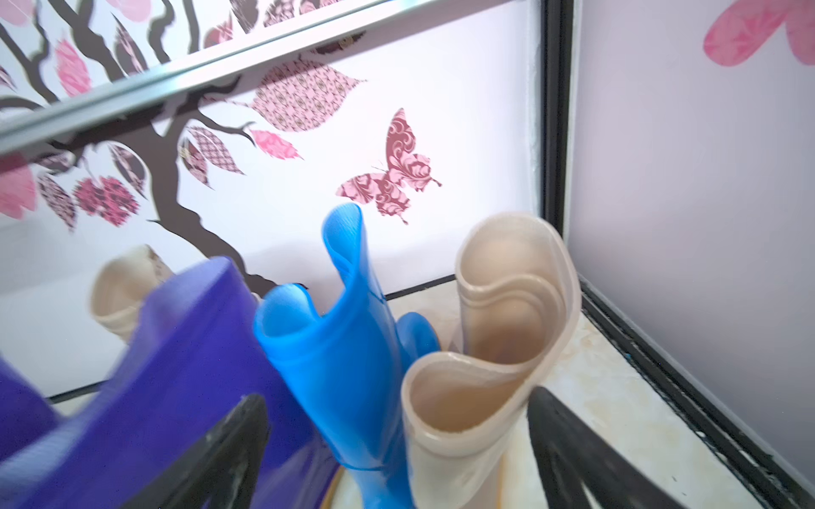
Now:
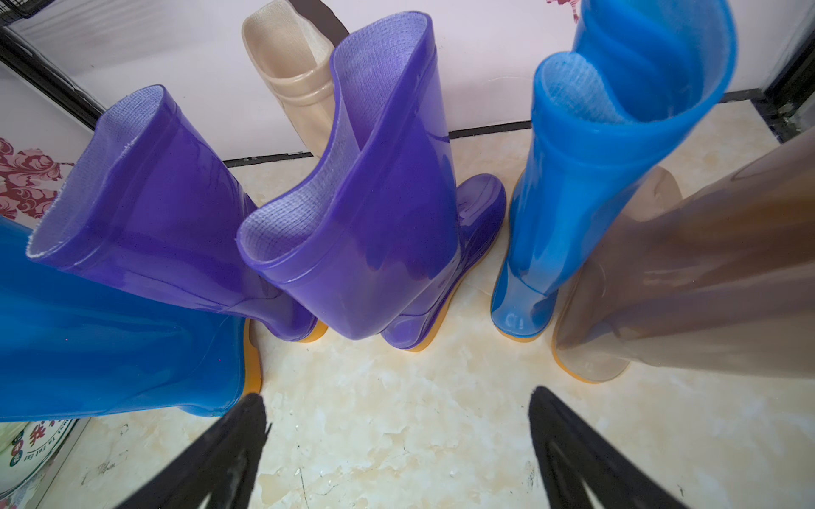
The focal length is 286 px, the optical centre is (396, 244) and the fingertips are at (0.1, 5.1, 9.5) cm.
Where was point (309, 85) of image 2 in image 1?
[133, 318]
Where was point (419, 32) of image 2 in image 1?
[219, 273]
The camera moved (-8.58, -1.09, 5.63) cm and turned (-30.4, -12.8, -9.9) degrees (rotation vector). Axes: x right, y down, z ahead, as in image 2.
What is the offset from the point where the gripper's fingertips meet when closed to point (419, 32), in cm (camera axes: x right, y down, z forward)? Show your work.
Same point in image 1: (219, 273)
Lens distortion: small
With the camera's turn undone = (219, 273) rotated by (30.4, 12.8, 9.9) degrees = (295, 91)
Shift in x = 295 - 419 = -124 px
Pixels from centre = 295 - 396 = -101 px
Depth = (focal length · move right - pixels from centre · move ahead) / shift = (286 · (-8.58) - (-101) · 5.63) / (-124) = (-2453.88 - (-568.63)) / (-124) = -1885.25 / (-124) = 15.2 cm
Right of the camera ≈ 1.2 cm
Down from the camera ≈ -10.5 cm
Offset = (right, down, depth) - fingertips = (1.2, -10.5, 15.2) - (0.1, 5.1, 9.5) = (1.1, -15.6, 5.7) cm
Between the fingers? no
